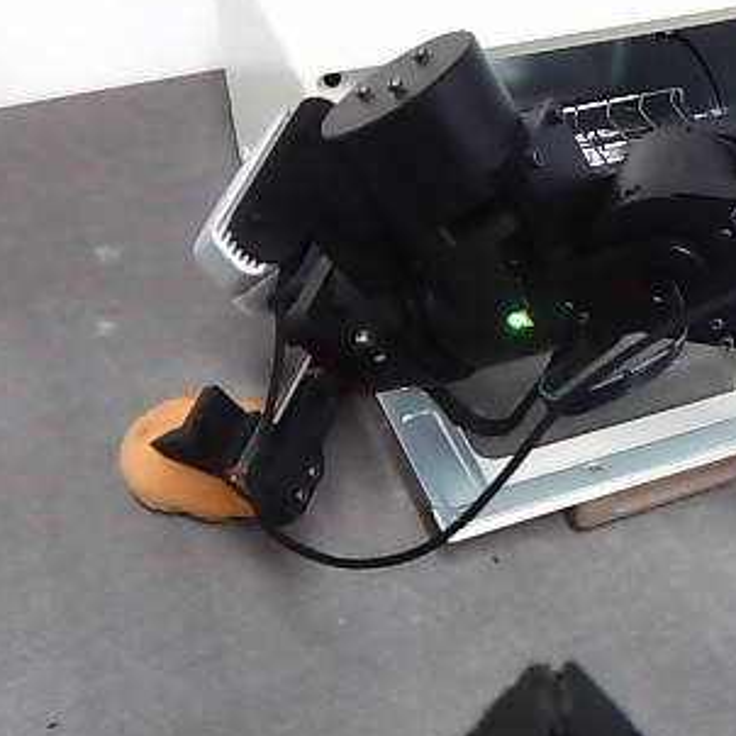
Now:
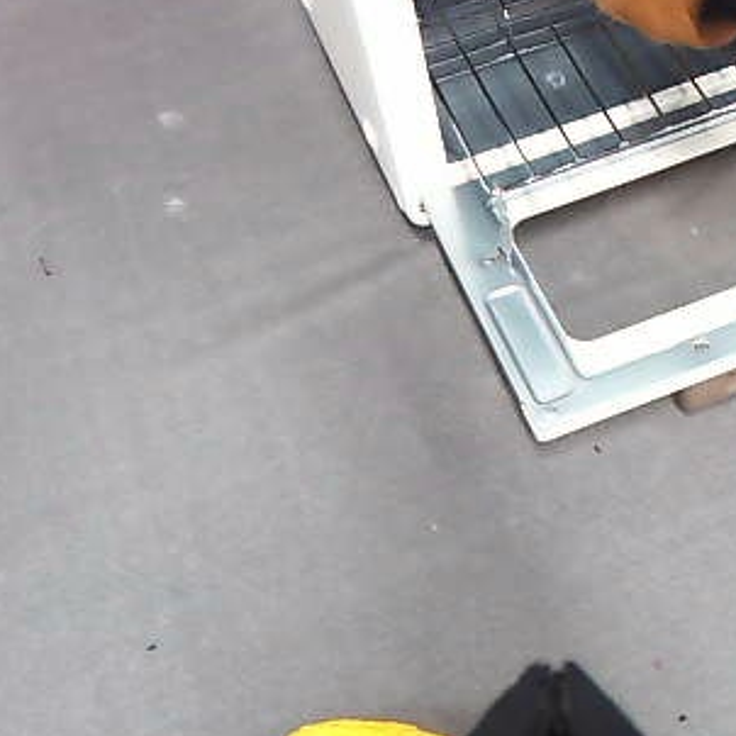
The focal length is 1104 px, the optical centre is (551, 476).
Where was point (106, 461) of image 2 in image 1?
[19, 550]
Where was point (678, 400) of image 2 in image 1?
[571, 519]
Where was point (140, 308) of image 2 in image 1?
[65, 414]
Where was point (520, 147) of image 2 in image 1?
hidden
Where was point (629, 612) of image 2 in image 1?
hidden
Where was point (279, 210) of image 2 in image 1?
[207, 338]
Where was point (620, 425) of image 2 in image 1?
[518, 538]
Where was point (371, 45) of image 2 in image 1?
hidden
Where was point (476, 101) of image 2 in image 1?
hidden
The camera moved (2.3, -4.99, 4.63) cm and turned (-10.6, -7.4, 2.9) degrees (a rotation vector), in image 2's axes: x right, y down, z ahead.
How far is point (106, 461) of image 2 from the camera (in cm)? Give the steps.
Same point in image 1: (19, 550)
Lens distortion: small
With the camera's turn undone = (19, 550) rotated by (10.6, 7.4, -2.9) degrees = (183, 368)
Parallax in y = 368 − 461 = -93 px
Pixels from centre = 368 − 476 = -108 px
Depth = (focal length × move down − pixels from centre × move ahead) ÷ parallax = (1104 × (-4.99) − (-108) × 4.63) ÷ (-93) = (-5508.96 − (-500.04)) ÷ (-93) = -5008.92 ÷ (-93) = 53.9 cm
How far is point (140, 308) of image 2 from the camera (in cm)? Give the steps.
Same point in image 1: (65, 414)
Lens distortion: small
With the camera's turn undone = (65, 414) rotated by (10.6, 7.4, -2.9) degrees = (210, 233)
Parallax in y = 233 − 308 = -75 px
Pixels from centre = 233 − 476 = -243 px
Depth = (focal length × move down − pixels from centre × move ahead) ÷ parallax = (1104 × (-4.99) − (-243) × 4.63) ÷ (-75) = (-5508.96 − (-1125.09)) ÷ (-75) = -4383.87 ÷ (-75) = 58.5 cm
